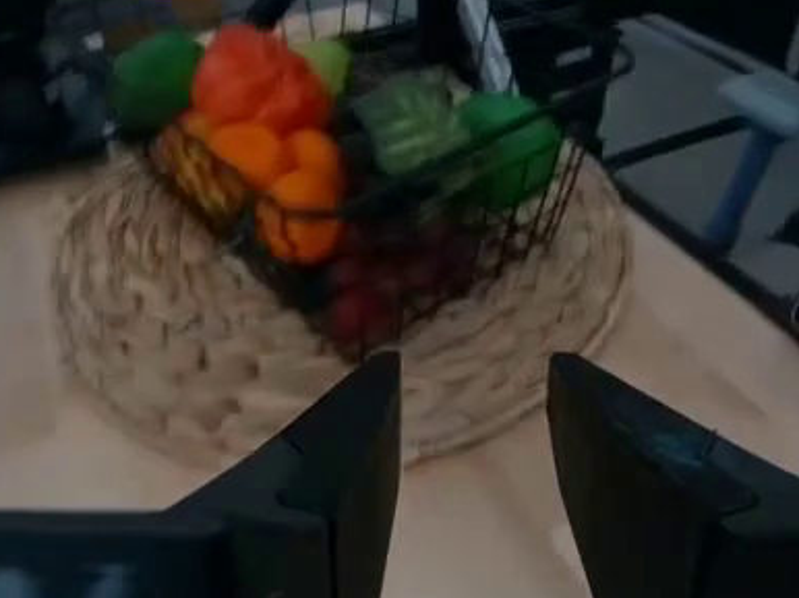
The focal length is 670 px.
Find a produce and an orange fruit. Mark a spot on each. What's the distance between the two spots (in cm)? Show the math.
Produce: pixel (156, 67), depth ≈ 37.3 cm
Orange fruit: pixel (303, 234), depth ≈ 32.7 cm
Offset in the image plane ≈ 13.2 cm
Depth offset = 37.3 − 32.7 = 4.6 cm
Straight-line distance = √(offset in the image plane² + depth offset²) = √(13.2² + 4.6²) = 14.0 cm
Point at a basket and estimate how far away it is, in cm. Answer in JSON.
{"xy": [435, 220], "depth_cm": 33.6}
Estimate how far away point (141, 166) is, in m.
0.496
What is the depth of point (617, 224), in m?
0.445
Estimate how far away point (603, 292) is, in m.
0.400
